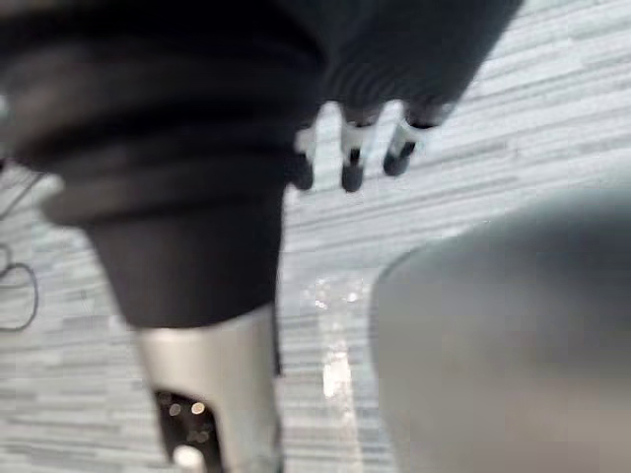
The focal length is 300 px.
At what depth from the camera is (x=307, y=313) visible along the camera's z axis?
2.163ft

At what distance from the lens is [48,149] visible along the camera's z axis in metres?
0.043

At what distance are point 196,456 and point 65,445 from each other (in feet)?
3.715

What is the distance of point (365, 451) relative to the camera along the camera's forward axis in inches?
21.92

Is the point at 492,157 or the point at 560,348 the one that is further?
the point at 492,157

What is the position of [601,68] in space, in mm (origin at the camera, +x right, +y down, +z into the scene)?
(589, -357, 573)

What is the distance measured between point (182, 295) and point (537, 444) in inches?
6.59

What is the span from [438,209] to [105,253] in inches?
25.53

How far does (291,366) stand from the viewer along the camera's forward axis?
0.645 m

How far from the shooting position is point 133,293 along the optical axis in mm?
51

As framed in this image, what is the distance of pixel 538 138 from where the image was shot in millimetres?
582

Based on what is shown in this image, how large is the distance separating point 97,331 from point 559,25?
138.5 cm

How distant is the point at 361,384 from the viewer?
587 mm

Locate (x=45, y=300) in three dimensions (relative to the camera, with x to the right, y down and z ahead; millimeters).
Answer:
(-871, 176, 989)

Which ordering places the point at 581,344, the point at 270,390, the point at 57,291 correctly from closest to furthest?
the point at 270,390 → the point at 581,344 → the point at 57,291

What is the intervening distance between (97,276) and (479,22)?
1.112 meters

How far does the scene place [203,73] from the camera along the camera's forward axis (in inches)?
1.63

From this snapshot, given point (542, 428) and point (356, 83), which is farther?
point (542, 428)

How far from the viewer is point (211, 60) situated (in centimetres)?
4.1

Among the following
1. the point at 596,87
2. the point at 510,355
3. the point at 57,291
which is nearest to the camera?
the point at 510,355

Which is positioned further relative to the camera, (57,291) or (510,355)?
(57,291)

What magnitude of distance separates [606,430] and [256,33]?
17.0 centimetres

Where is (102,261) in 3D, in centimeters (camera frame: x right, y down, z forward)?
(-3.5, 0.2, 5.1)
